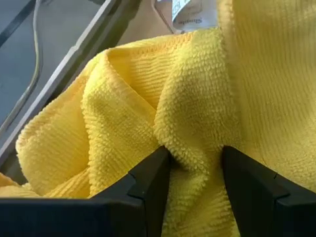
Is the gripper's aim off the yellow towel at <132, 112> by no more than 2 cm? no
